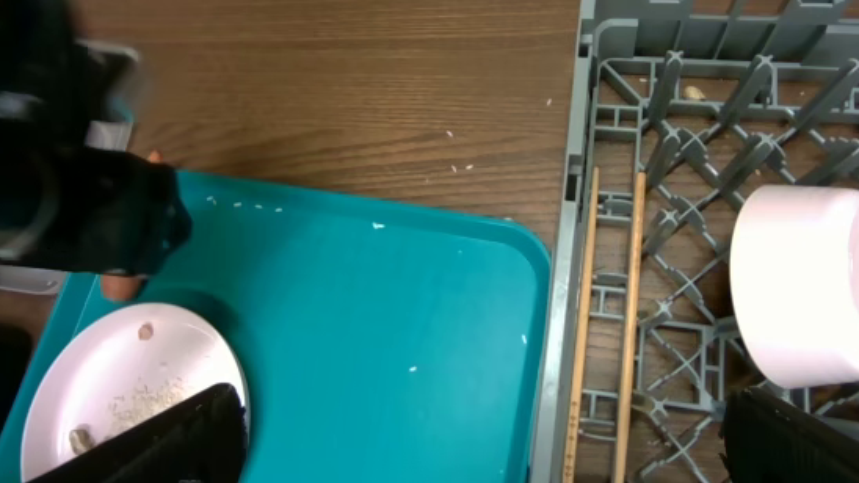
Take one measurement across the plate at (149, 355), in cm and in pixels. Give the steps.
Real size ≈ 17.0 cm
Edges: (30, 406), (232, 352)
Size in the image = √((232 − 30)² + (406 − 352)²) = 209 px
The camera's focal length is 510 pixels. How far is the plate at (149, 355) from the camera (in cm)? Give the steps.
Distance from the camera = focal length × real size ÷ size in the image = 510 × 17.0 ÷ 209 = 41.5 cm
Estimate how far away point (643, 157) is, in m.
0.397
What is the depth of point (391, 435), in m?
0.370
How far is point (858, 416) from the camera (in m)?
0.325
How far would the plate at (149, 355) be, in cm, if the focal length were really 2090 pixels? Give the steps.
Distance from the camera = focal length × real size ÷ size in the image = 2090 × 17.0 ÷ 209 = 170.0 cm
